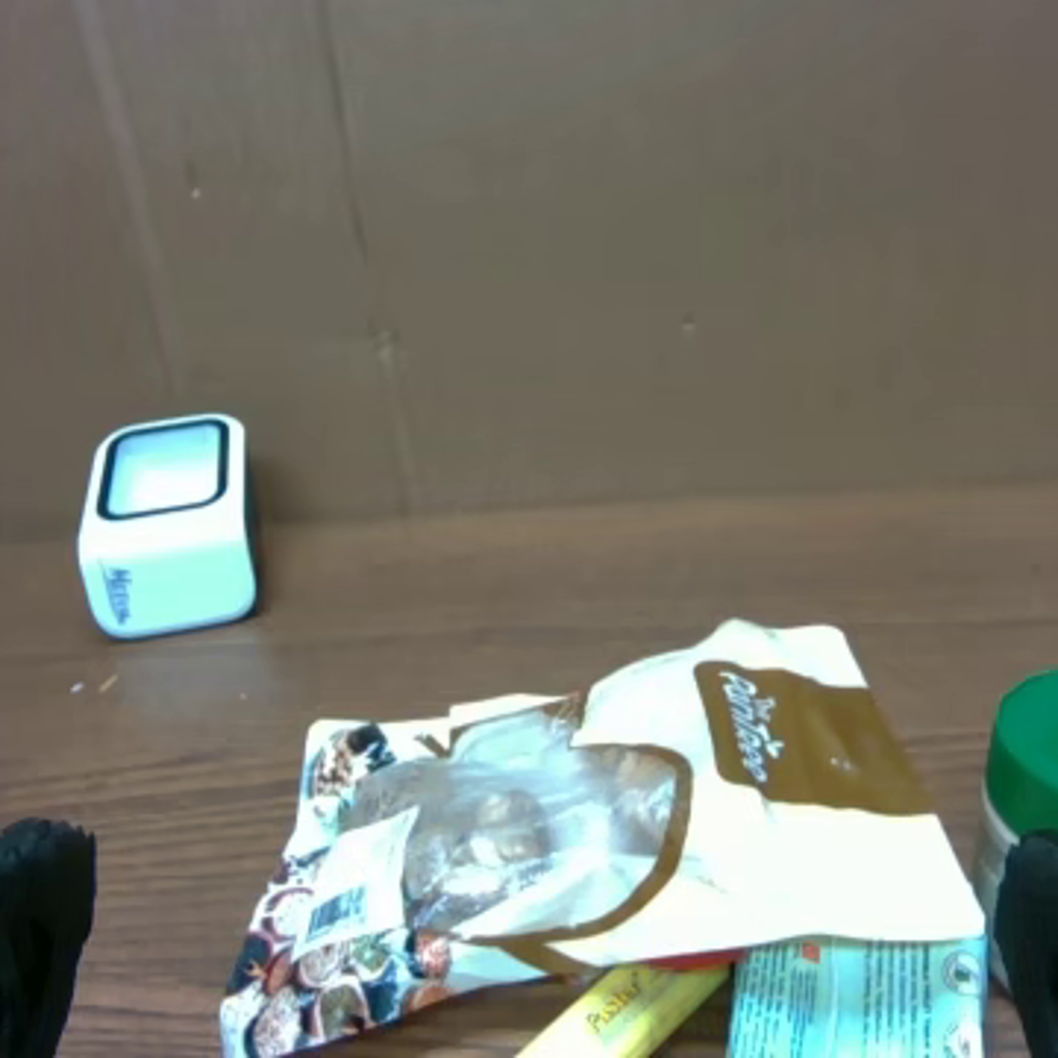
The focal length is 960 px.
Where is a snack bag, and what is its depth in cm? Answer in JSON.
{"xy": [677, 812], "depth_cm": 27.4}
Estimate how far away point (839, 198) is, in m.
0.54
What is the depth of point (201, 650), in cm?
51.4
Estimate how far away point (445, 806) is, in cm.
31.9
